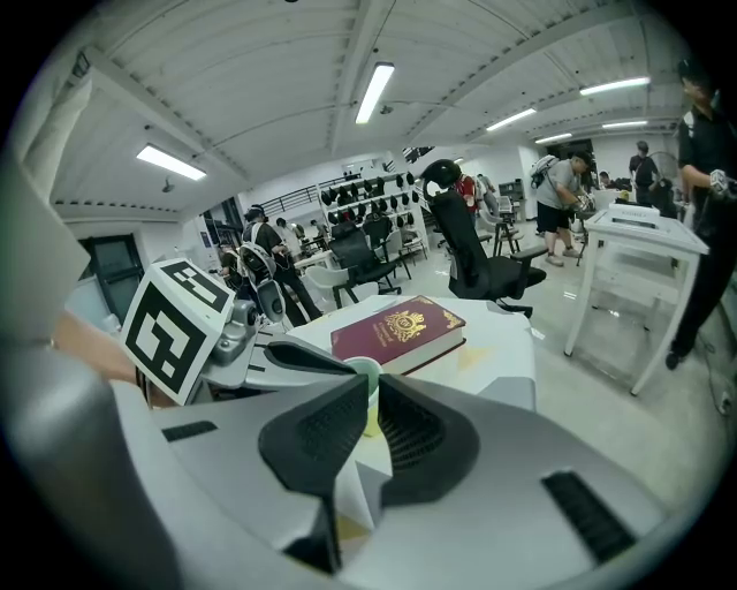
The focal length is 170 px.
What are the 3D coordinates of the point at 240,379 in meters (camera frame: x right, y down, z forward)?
(-0.088, 0.058, 0.089)

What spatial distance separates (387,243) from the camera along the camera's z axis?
2.09m

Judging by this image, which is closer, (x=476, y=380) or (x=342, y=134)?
(x=476, y=380)

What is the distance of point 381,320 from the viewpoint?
13.37 inches

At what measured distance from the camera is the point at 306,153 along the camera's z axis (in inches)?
118.54

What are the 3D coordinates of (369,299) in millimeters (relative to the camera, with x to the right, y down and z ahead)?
(-21, 27, 573)

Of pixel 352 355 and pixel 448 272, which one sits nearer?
pixel 352 355

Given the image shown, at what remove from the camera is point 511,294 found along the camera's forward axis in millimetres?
864

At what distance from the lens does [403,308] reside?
0.36 metres

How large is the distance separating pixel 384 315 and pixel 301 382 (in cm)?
25.1

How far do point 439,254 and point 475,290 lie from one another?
2678 millimetres

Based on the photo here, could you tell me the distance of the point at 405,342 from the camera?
26.2 centimetres

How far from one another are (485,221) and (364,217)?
221.8 centimetres

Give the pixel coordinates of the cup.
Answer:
(366, 372)

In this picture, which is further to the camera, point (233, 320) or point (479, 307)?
point (479, 307)

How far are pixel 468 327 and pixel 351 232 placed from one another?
228.9cm

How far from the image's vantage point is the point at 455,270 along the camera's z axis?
104.5 centimetres

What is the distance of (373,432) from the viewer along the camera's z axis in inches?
7.47
